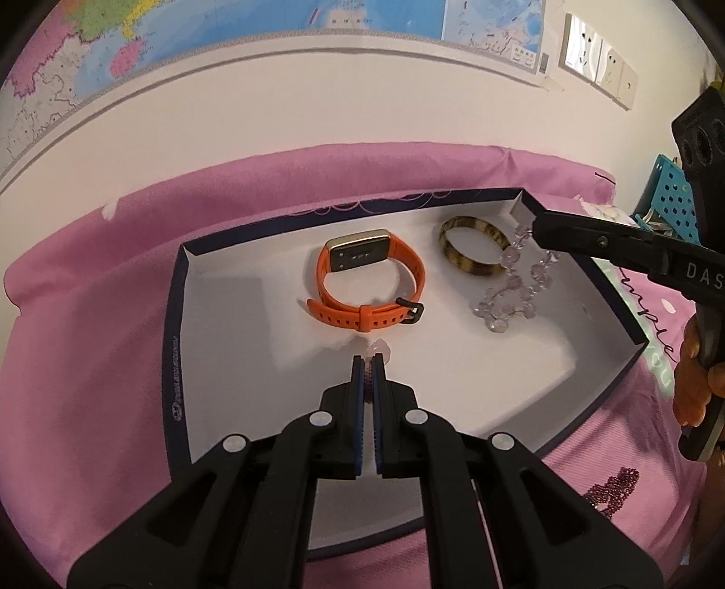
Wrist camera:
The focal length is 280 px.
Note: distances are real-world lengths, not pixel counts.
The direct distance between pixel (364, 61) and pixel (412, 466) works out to 271 mm.
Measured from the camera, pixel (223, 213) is 221 mm away.
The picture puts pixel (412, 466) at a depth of 66 mm.
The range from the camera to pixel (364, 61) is 179 mm.
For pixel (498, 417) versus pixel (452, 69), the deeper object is pixel (452, 69).
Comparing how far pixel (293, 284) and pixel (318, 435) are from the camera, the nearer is pixel (318, 435).
